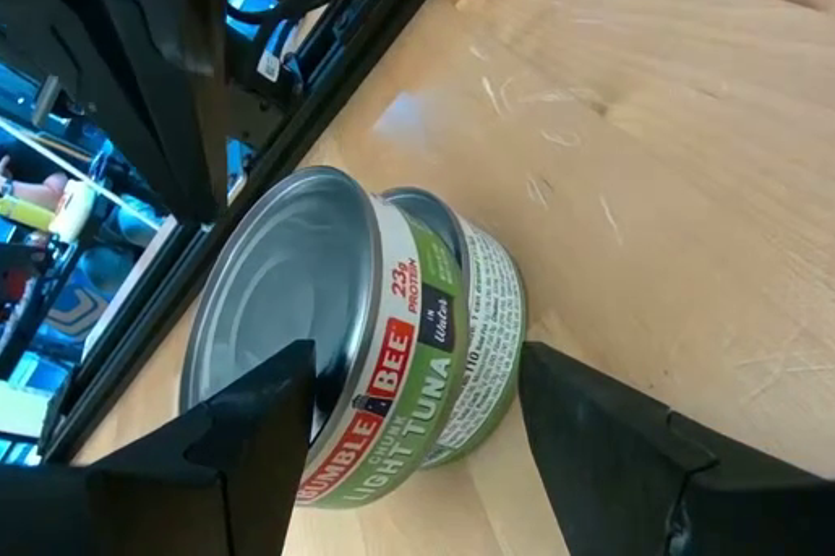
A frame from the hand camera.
How far is the silver-lidded tuna tin at (355, 337) laterally from where the fingertips are? Answer in a sentence.
The left-right offset of the silver-lidded tuna tin at (355, 337) with respect to the end effector is 0.5 inches to the left.

